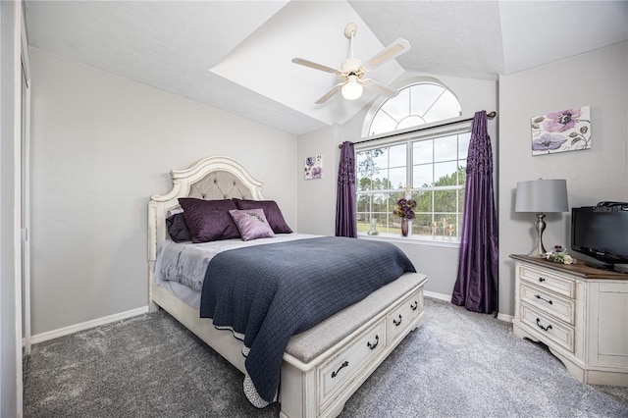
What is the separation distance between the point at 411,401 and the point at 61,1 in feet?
10.9

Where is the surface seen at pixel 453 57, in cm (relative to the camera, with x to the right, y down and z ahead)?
(144, -156, 252)

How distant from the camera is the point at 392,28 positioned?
238 centimetres

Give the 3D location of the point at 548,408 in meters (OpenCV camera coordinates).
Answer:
(1.29, 1.10, 1.34)

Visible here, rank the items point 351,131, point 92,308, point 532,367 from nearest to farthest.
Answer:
1. point 532,367
2. point 92,308
3. point 351,131

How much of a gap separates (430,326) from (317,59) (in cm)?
309

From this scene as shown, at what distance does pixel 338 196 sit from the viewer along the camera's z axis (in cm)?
377

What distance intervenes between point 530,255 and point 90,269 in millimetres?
4068

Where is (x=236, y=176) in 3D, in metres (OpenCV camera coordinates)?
(-1.05, -0.45, 3.34)

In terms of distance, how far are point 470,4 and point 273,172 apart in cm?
300

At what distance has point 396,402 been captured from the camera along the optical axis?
1.37m

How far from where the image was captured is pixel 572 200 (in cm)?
212

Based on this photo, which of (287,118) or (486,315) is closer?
(486,315)

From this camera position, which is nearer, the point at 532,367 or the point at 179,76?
the point at 532,367

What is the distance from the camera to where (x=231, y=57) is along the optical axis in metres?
2.52

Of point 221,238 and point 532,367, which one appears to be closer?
point 532,367

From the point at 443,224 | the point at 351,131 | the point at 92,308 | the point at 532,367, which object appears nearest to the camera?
the point at 532,367

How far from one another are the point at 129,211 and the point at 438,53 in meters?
3.58

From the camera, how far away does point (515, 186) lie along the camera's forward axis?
2.38 m

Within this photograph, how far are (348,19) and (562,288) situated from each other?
3.07 metres

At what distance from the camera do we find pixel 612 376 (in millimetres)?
1542

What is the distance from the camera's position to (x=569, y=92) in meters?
2.14

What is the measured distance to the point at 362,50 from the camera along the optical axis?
2.90 metres
